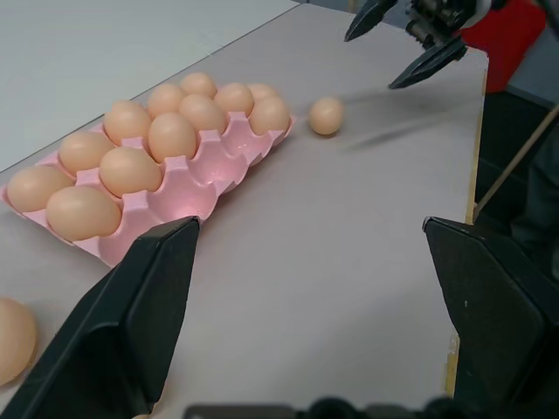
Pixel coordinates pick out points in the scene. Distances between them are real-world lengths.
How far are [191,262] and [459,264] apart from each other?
70 millimetres

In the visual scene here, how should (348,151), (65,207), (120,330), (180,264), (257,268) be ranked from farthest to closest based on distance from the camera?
(348,151) > (257,268) > (65,207) > (180,264) > (120,330)

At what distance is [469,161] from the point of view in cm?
37.3

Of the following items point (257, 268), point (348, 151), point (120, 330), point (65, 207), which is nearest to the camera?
point (120, 330)

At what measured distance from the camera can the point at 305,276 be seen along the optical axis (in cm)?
24.9

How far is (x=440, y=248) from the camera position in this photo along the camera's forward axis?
0.10m

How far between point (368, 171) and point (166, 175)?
19.3 centimetres

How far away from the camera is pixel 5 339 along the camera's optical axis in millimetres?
174

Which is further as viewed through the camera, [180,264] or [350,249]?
[350,249]

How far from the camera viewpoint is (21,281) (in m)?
0.22

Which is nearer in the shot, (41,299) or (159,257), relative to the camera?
(159,257)

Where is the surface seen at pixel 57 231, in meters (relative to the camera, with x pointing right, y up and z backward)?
(-0.135, -0.013, -0.207)

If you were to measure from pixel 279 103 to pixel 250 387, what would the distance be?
24.1 centimetres

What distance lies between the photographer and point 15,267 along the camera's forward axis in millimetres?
230

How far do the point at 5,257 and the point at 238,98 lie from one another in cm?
22.5

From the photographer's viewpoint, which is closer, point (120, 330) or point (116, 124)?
point (120, 330)

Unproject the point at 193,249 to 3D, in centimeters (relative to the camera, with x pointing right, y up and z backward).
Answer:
(-2.4, -1.1, -9.7)

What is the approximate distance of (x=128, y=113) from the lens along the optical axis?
10.70 inches

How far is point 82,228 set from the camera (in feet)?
0.67

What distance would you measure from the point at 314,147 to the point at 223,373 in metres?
0.24

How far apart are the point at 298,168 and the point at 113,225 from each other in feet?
0.58

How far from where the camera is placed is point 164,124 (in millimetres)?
262

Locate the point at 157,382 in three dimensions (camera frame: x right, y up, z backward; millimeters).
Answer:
(-25, -36, -70)
